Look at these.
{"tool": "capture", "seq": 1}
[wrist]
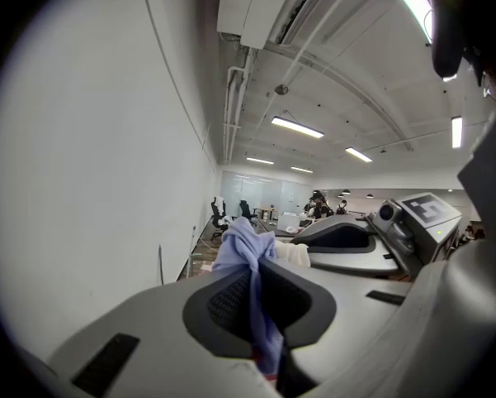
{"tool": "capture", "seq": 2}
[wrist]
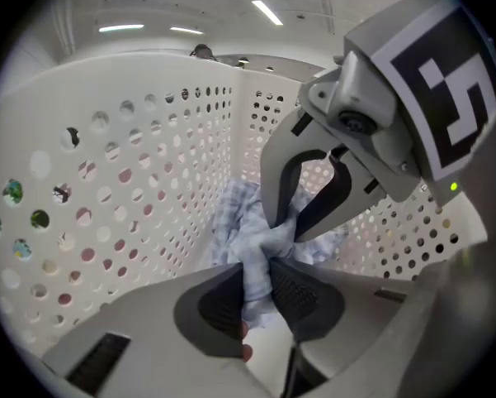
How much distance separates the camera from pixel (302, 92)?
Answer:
0.07 m.
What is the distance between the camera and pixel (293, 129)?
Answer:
0.09 m.
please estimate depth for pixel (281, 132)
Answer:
0.09 m.
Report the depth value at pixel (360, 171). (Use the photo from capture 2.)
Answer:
0.08 m.
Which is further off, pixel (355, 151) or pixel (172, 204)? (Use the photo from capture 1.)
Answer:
Pixel (355, 151).
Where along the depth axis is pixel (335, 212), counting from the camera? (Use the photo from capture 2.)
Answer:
0.10 m.
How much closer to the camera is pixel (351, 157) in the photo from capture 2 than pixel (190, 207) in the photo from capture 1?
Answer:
1.97 m.
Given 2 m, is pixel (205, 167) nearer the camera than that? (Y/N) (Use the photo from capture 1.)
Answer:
N.
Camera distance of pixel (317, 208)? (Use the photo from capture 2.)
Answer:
0.11 m.
